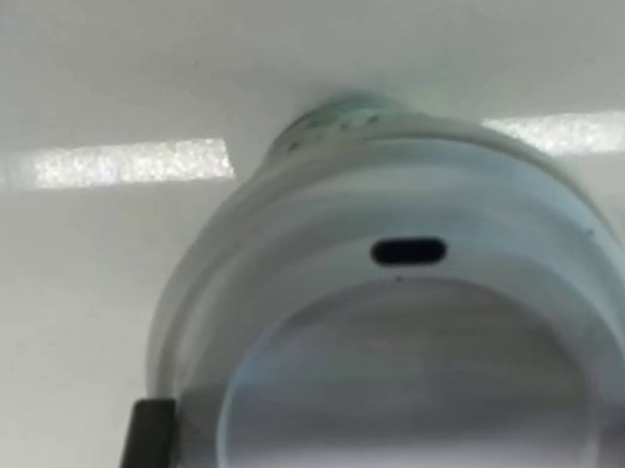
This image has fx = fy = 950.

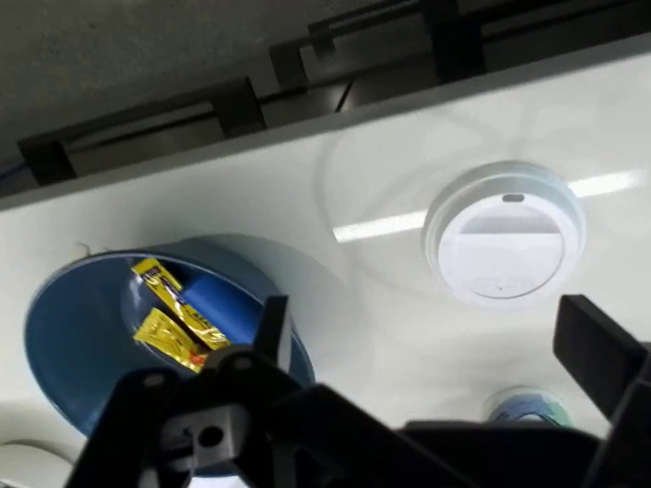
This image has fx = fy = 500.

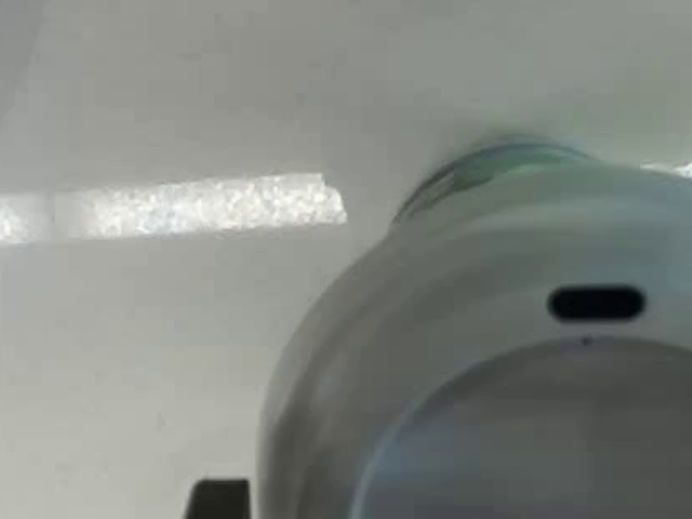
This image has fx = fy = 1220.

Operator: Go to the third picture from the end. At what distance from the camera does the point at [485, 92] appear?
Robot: approx. 0.277m
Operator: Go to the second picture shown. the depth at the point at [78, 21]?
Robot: approx. 1.098m
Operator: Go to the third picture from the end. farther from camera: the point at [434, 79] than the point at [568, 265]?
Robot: yes
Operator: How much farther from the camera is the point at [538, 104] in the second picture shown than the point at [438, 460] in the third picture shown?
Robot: 0.109m
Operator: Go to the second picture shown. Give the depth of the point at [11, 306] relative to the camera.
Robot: approx. 0.383m
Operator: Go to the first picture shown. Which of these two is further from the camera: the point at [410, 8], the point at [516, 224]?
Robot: the point at [410, 8]
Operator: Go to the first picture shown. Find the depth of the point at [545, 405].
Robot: approx. 0.150m
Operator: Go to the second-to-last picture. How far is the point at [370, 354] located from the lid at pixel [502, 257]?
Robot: approx. 0.118m
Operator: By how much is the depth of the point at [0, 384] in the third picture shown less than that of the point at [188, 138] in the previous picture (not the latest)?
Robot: 0.131m
